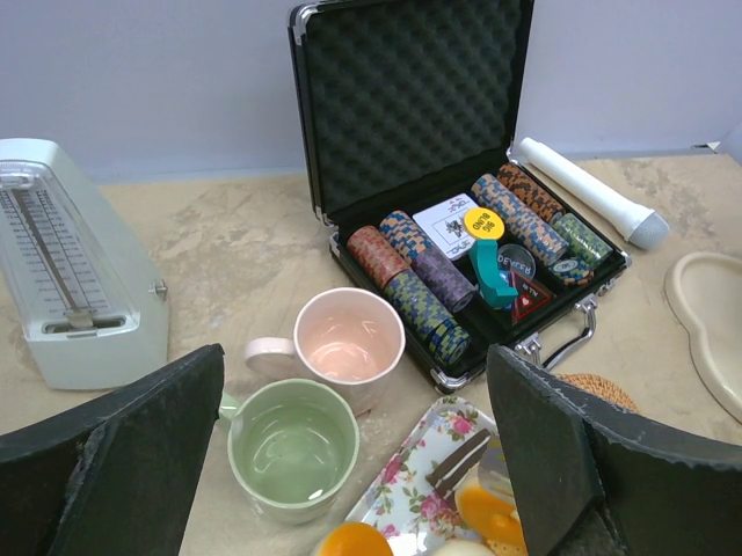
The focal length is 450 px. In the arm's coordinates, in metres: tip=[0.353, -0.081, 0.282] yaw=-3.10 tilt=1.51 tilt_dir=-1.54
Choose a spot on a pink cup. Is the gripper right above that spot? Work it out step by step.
Pink cup: pixel (346, 346)
Going straight down, the gripper lands at: (326, 492)
Gap right in the image: about 0.013 m
Gap up in the image: about 0.147 m
Image right, in the arm's axes = (cos(yaw), sin(yaw)) = (cos(-3.10), sin(-3.10)) = (-0.999, -0.042)
Image up, in the arm's axes = (-sin(yaw), cos(yaw)) = (0.042, -0.999)
Move = gap right * image right + gap up * image up = 0.013 * (-0.999, -0.042) + 0.147 * (0.042, -0.999) = (-0.007, -0.147) m
Goal = tip + move = (0.353, -0.081) + (-0.007, -0.147) = (0.346, -0.228) m
Distance to move = sqrt((-0.007)^2 + (-0.147)^2) = 0.147 m
Lined up (within 0.02 m)? 0.147 >= 0.02, so no
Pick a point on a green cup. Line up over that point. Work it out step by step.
Green cup: pixel (295, 439)
Going straight down, the gripper lands at: (326, 492)
Gap right in the image: about -0.026 m
Gap up in the image: about 0.057 m
Image right, in the arm's axes = (cos(yaw), sin(yaw)) = (cos(-3.10), sin(-3.10)) = (-0.999, -0.042)
Image up, in the arm's axes = (-sin(yaw), cos(yaw)) = (0.042, -0.999)
Move = gap right * image right + gap up * image up = -0.026 * (-0.999, -0.042) + 0.057 * (0.042, -0.999) = (0.028, -0.056) m
Goal = tip + move = (0.353, -0.081) + (0.028, -0.056) = (0.381, -0.137) m
Distance to move = sqrt(0.028^2 + (-0.056)^2) = 0.063 m
Lined up before moving (within 0.02 m)? 0.063 >= 0.02, so no
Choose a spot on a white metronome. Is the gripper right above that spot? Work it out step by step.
White metronome: pixel (86, 286)
Going straight down, the gripper lands at: (326, 492)
Gap right in the image: about -0.183 m
Gap up in the image: about 0.128 m
Image right, in the arm's axes = (cos(yaw), sin(yaw)) = (cos(-3.10), sin(-3.10)) = (-0.999, -0.042)
Image up, in the arm's axes = (-sin(yaw), cos(yaw)) = (0.042, -0.999)
Move = gap right * image right + gap up * image up = -0.183 * (-0.999, -0.042) + 0.128 * (0.042, -0.999) = (0.188, -0.120) m
Goal = tip + move = (0.353, -0.081) + (0.188, -0.120) = (0.541, -0.201) m
Distance to move = sqrt(0.188^2 + (-0.120)^2) = 0.223 m
Lined up (within 0.02 m)? 0.223 >= 0.02, so no
